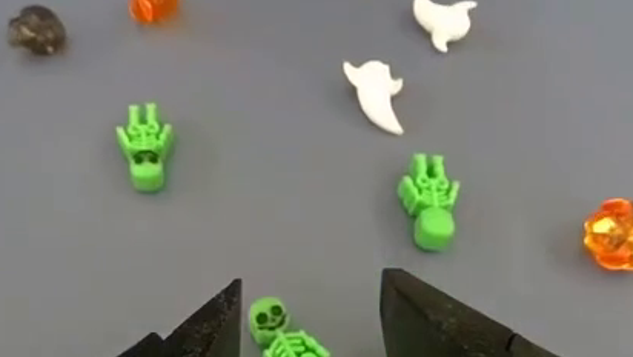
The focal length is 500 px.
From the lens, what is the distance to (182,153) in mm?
182

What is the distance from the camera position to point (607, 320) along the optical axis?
0.545ft

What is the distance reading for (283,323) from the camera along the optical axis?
13.9cm

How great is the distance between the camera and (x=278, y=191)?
0.583 ft

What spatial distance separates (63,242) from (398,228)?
4.44 inches

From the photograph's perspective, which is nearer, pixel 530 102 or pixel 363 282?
pixel 363 282

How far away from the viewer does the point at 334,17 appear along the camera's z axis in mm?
240

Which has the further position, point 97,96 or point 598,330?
point 97,96

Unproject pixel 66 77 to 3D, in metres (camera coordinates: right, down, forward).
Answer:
(-0.103, -0.042, 0.197)

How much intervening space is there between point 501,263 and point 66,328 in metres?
0.141

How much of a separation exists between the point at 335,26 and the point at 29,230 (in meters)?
0.158

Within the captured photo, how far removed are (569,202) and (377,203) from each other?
71mm

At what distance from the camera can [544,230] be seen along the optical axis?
0.184 m

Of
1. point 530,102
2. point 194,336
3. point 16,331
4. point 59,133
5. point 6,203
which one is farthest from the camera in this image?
point 530,102

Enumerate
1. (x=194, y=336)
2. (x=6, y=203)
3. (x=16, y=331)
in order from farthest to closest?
1. (x=6, y=203)
2. (x=16, y=331)
3. (x=194, y=336)

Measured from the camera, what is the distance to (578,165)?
20.5 centimetres

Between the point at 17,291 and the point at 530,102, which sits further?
the point at 530,102

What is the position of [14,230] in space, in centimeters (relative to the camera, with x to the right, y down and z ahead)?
(-10.0, 1.7, 15.3)

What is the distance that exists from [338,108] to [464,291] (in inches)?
3.37

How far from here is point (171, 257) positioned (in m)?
0.156

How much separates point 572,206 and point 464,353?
0.142 m

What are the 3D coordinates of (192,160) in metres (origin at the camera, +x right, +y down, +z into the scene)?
(-0.046, -0.006, 0.180)

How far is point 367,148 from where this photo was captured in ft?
0.641
